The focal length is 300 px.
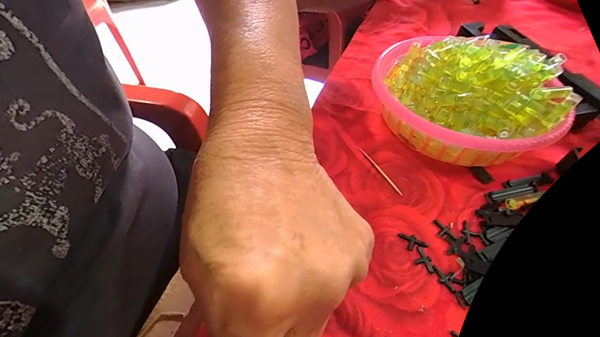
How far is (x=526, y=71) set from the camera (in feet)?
0.869

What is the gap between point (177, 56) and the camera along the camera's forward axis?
1776 mm

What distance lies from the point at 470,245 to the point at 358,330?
0.355ft

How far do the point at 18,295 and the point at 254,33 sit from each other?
0.162 m

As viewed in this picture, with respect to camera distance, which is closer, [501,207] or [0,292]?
[0,292]

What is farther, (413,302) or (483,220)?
(483,220)

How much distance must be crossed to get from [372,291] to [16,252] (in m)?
0.198

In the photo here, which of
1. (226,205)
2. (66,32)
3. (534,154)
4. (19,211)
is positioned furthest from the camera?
(534,154)

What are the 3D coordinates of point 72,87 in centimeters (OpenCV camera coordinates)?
(-12.2, -4.4, 16.3)

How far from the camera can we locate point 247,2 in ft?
0.533

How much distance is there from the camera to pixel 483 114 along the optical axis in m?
0.270

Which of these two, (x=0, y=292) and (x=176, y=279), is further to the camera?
(x=176, y=279)

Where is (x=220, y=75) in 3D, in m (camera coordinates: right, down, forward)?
(-0.038, -0.044, 0.143)

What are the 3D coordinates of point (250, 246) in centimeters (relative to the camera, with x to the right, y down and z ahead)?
(-1.7, 2.7, 10.5)

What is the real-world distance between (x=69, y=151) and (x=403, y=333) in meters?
0.222

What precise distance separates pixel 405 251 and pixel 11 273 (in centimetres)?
22.7

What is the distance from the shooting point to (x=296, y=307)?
0.334 ft

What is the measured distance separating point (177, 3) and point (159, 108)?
154.7 cm

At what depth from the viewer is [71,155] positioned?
159 millimetres

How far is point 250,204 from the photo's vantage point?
11.4 cm

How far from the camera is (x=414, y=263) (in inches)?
8.77

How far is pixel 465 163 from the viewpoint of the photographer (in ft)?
0.877

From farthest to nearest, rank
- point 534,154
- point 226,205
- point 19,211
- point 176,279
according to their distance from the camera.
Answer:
point 534,154, point 176,279, point 19,211, point 226,205
